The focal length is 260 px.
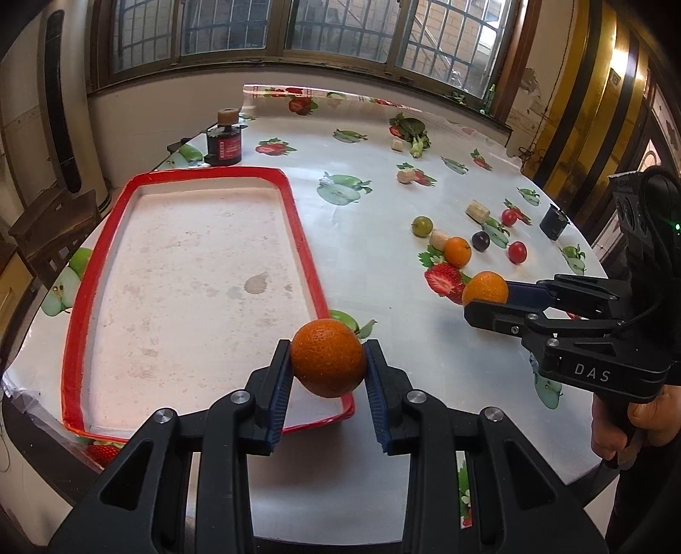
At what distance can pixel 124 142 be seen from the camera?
1237mm

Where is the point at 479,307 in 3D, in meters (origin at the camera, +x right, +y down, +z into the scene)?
(0.098, 0.018, 0.148)

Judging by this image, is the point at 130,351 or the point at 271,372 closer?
the point at 271,372

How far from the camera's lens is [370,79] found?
1.045 m

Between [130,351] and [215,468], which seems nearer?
[215,468]

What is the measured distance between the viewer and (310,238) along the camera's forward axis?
28.4 centimetres

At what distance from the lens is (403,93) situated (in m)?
1.086

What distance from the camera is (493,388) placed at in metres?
0.194

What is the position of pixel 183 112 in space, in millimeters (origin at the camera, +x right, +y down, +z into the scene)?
(-862, -1000, 1165)

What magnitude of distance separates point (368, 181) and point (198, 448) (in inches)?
15.99

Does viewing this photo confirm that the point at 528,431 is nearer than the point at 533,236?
Yes

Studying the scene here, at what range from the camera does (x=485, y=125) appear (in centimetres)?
111.4

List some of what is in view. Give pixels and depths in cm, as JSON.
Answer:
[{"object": "orange", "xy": [329, 357], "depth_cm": 9.8}]

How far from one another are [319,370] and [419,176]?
456mm

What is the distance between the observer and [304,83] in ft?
3.557

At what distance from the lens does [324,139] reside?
1.627 ft

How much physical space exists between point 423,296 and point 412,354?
6.9cm

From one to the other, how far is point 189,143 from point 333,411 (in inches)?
17.73
